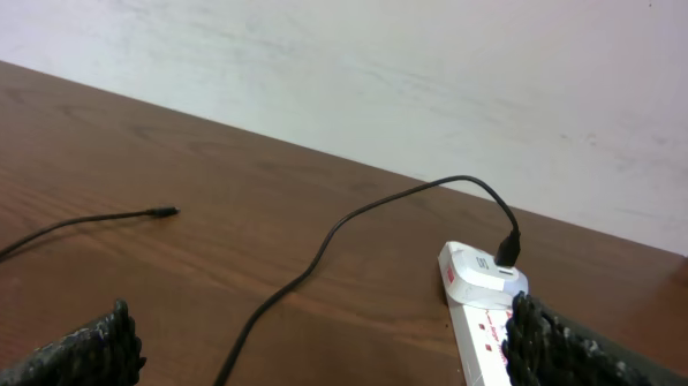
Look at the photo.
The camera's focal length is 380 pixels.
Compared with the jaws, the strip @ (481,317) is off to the right.
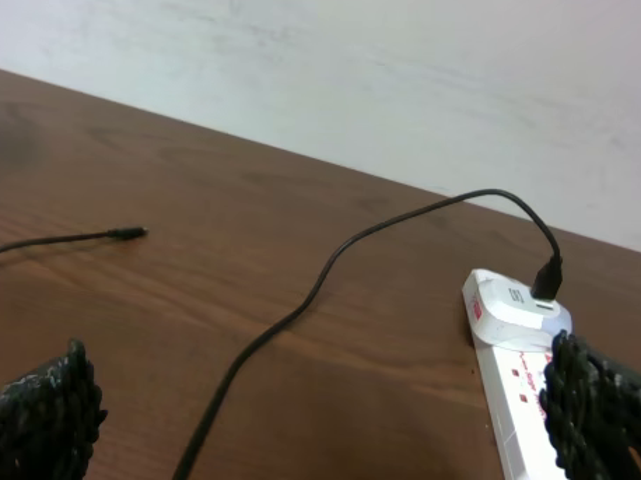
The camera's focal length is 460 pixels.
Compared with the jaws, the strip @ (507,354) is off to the right.
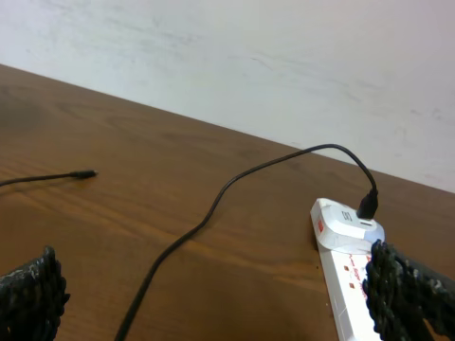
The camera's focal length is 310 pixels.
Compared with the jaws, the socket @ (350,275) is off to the right.
